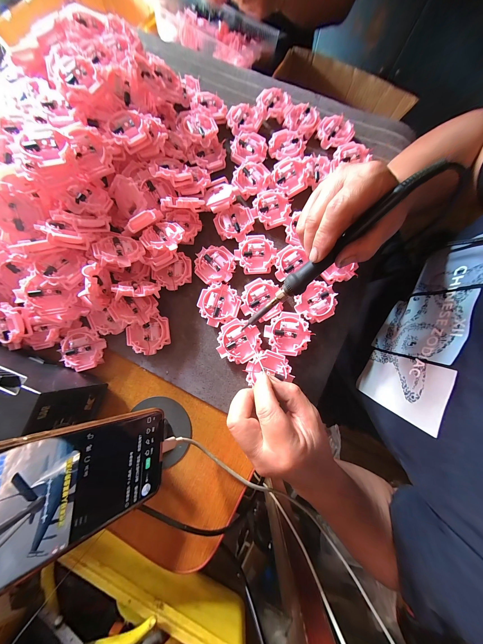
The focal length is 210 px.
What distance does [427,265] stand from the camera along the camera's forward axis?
275 mm

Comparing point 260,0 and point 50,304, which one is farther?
point 260,0

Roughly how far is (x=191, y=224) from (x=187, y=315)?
0.126 meters

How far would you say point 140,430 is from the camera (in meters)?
0.185

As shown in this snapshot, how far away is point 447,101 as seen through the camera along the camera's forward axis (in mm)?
786

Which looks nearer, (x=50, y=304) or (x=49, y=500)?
(x=49, y=500)

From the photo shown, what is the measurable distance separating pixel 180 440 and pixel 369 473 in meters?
0.269

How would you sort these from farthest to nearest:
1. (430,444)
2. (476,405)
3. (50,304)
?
(50,304), (430,444), (476,405)

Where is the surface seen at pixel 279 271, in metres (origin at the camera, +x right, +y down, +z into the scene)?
(0.050, -0.066, 0.270)

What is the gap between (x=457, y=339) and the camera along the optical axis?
200mm

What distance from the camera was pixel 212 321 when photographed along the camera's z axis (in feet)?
0.856

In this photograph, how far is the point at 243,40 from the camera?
54.7 centimetres

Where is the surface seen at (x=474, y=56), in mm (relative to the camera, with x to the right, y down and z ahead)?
(810, -919, 718)

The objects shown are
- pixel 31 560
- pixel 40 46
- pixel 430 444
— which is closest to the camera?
pixel 31 560

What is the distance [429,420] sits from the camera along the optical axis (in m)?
0.193

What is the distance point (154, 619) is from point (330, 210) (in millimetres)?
416

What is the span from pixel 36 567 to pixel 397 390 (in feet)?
1.070

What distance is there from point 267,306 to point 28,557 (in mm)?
238

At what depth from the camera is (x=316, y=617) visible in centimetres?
26.8

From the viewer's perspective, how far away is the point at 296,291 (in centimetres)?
20.5

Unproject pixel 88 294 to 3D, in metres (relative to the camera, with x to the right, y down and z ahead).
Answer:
(-0.161, -0.029, 0.218)

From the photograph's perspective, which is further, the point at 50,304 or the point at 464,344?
the point at 50,304

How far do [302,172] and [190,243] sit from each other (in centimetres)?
18.5
